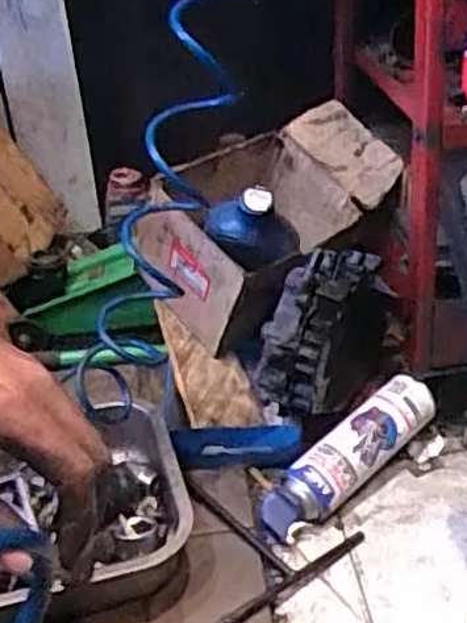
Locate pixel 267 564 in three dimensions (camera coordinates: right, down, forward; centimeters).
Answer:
(3.5, 25.6, 80.5)

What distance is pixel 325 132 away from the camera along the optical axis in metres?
1.036

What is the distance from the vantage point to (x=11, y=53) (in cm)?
119.3

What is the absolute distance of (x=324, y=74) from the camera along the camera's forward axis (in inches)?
48.12

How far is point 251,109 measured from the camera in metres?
1.297

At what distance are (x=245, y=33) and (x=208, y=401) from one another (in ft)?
1.986

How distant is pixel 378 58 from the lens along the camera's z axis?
107.1cm

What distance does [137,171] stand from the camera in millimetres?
1211

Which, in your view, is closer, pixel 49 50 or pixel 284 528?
pixel 284 528

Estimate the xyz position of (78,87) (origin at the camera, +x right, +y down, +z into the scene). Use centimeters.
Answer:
(-23.4, -33.9, 123.4)

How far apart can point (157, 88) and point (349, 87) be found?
11.13 inches

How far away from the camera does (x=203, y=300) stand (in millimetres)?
956

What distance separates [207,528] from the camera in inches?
32.91

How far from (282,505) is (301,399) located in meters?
0.112

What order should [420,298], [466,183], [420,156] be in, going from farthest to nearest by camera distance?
1. [420,298]
2. [420,156]
3. [466,183]

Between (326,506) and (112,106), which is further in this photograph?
(112,106)

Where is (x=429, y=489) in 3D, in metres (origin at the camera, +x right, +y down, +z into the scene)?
(0.221, 0.200, 0.884)

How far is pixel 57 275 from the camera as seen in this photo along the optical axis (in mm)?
1130

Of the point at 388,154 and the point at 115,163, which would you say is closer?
the point at 388,154

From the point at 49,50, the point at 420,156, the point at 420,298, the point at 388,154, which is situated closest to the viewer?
the point at 420,156

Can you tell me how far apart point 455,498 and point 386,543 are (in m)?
0.105

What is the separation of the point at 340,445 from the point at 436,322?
17.5 cm

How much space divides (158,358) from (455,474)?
41.4cm
